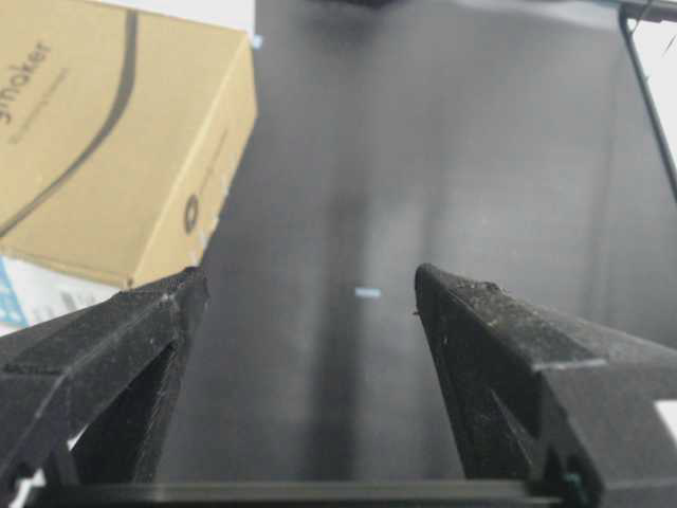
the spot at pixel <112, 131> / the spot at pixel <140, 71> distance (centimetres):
6.0
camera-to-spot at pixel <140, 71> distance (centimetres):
42.3
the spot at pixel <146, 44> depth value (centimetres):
44.0
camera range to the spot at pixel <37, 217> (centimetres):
33.7
